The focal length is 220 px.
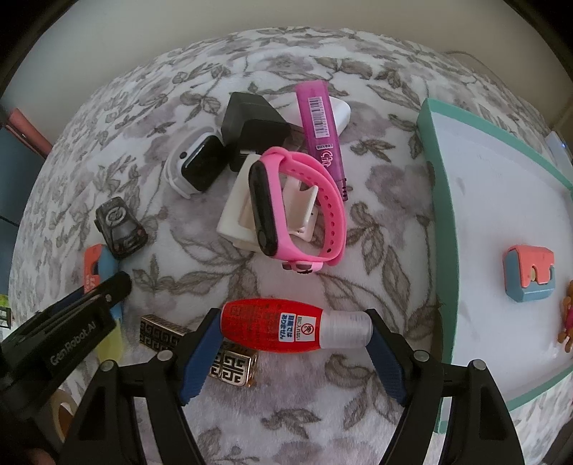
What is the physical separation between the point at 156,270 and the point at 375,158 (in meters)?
0.183

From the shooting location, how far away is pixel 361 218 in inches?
5.33

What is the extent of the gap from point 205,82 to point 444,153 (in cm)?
27.8

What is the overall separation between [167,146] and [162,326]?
16.7 centimetres

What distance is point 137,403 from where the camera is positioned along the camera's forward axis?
0.114 m

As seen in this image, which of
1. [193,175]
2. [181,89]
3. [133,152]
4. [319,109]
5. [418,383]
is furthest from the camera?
[181,89]

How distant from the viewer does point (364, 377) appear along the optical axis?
0.110m

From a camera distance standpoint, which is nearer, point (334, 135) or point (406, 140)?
point (334, 135)

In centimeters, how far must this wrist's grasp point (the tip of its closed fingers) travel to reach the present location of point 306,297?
1.3

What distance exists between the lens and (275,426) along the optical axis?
10.7cm

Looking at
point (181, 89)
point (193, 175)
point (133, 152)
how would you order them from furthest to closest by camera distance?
1. point (181, 89)
2. point (133, 152)
3. point (193, 175)

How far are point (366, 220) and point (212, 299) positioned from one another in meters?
0.110

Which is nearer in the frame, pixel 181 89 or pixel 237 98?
pixel 237 98

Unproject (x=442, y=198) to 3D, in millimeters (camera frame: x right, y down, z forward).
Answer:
(94, -33, 111)

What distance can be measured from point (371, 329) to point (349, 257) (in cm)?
4.9

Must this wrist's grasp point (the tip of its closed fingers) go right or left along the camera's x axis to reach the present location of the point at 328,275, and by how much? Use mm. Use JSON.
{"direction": "right", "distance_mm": 22}

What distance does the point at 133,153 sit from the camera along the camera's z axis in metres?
0.181

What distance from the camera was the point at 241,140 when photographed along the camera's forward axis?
0.391 feet

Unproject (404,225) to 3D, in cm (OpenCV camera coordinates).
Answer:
(7.5, -1.8, 13.1)

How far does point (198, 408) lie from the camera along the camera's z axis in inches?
4.44

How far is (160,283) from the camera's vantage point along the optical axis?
139mm

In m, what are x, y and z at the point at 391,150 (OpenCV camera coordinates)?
(0.079, -0.080, 0.146)

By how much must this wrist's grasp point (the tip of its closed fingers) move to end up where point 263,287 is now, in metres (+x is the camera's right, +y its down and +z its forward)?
(-0.017, -0.015, 0.002)

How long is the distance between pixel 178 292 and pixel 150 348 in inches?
1.76

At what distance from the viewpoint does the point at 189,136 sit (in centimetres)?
15.2

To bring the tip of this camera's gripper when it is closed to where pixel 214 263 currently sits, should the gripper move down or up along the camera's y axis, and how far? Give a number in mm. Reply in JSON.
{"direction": "up", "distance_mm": 29}

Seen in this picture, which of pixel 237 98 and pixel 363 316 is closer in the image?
pixel 363 316
